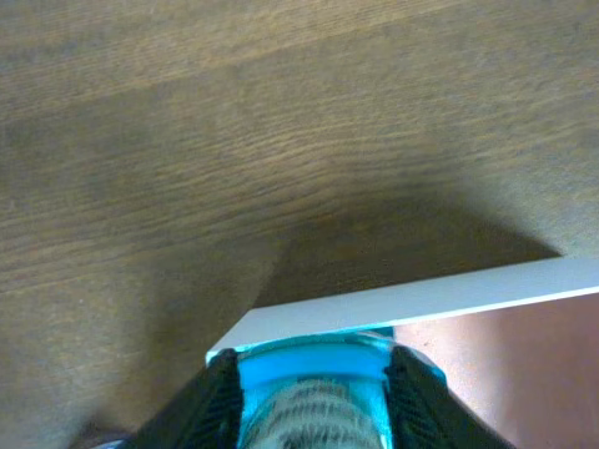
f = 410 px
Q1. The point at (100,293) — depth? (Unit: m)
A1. 0.253

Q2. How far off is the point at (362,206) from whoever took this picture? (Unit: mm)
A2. 243

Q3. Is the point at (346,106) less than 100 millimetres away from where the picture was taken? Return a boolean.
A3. false

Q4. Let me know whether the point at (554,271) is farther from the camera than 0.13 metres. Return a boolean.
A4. true

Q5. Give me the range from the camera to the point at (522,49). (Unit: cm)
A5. 23.9

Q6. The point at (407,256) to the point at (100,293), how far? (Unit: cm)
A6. 18.8

